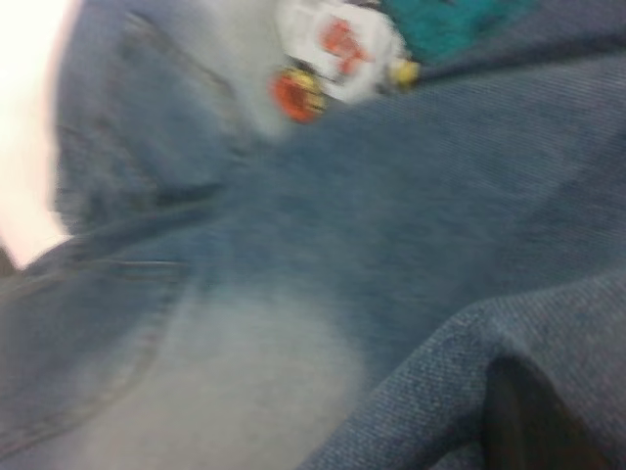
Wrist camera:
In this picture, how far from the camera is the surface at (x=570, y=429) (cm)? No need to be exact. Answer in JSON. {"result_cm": 10}
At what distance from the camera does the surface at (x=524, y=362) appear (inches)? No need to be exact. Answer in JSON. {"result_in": 4}
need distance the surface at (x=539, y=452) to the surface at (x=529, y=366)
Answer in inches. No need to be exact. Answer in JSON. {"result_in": 1}
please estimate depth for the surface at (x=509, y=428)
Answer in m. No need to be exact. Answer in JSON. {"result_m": 0.10}
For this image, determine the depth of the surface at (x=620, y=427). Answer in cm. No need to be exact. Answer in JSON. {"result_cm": 10}
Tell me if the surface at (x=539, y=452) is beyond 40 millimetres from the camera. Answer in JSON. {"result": true}
